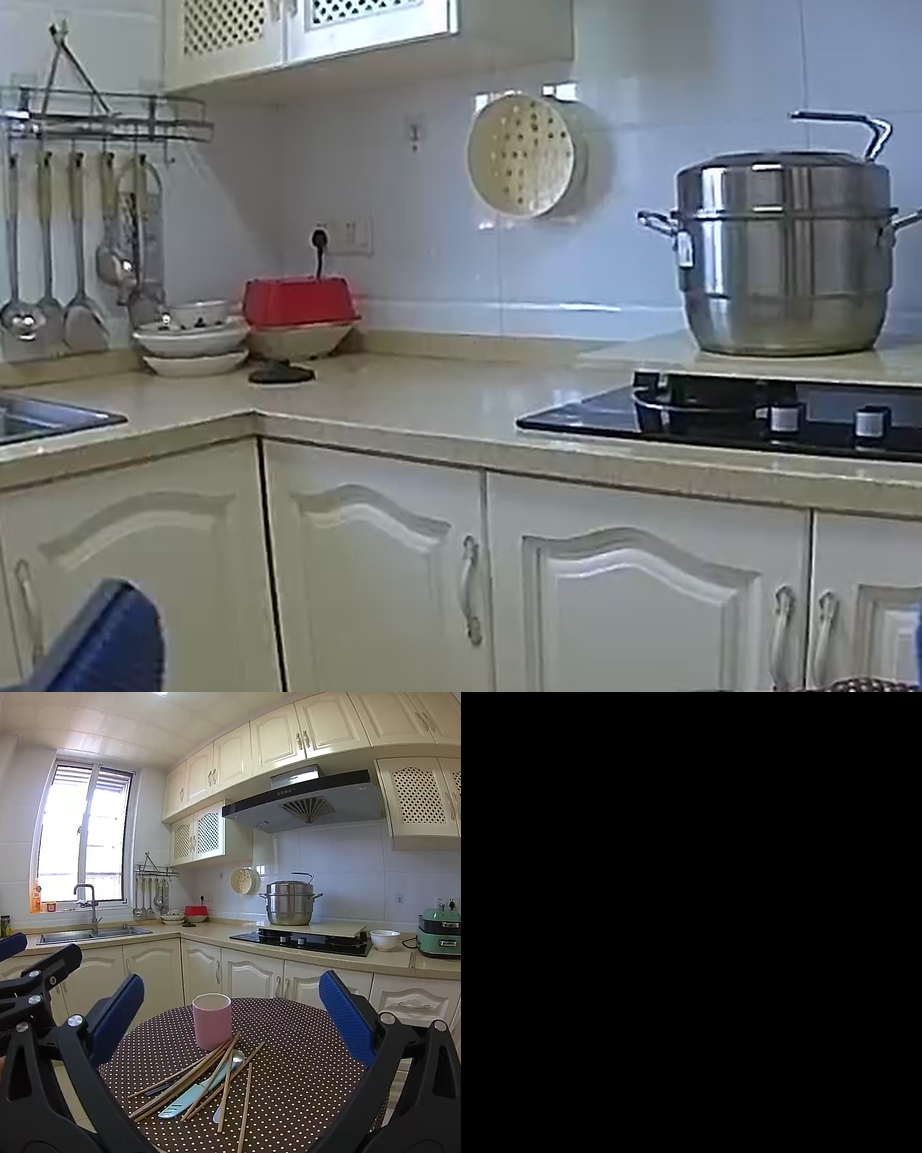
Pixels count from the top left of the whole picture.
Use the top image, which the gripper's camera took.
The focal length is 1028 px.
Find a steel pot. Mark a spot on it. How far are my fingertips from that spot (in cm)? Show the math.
Where the fingertips would meet: pixel (535, 578), depth: about 13.1 cm
Steel pot: pixel (785, 262), depth: about 123.9 cm
Ahead = object depth - fingertip depth = 123.9 - 13.1 = 110.8 cm
Right of the fingertips: about 30.7 cm
Down from the fingertips: about -9.5 cm
Distance = sqrt(ahead^2 + right^2 + down^2) = sqrt(110.8^2 + 30.7^2 + (-9.5)^2) = 115.4 cm
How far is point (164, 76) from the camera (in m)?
1.888
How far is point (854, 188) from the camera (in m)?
1.218
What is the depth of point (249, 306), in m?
1.901
